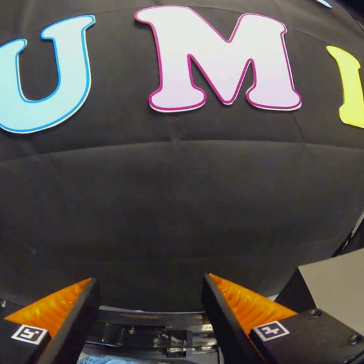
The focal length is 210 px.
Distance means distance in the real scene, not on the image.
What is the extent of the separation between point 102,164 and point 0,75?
1.384 feet

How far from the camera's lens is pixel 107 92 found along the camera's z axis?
0.414 meters

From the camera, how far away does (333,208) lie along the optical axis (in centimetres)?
64.9

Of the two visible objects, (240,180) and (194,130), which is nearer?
(194,130)

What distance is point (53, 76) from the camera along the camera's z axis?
14.47 inches

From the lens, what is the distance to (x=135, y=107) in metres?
0.440

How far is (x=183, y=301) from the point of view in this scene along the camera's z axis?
2.608 feet

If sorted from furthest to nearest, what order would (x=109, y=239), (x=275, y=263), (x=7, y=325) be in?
1. (x=275, y=263)
2. (x=109, y=239)
3. (x=7, y=325)

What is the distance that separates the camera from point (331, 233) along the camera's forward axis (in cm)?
70.5

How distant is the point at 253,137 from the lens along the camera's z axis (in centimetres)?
49.8

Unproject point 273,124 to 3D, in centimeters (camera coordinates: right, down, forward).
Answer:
(23.6, -17.1, 48.6)

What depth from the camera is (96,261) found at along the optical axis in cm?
63.3

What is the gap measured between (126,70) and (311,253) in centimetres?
99.0

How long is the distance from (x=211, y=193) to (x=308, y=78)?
1.550ft

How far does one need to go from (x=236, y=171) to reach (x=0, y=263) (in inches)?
40.46

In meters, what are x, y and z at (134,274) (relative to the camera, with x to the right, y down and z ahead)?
(-0.164, 0.382, 0.676)

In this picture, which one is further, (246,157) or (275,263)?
(275,263)
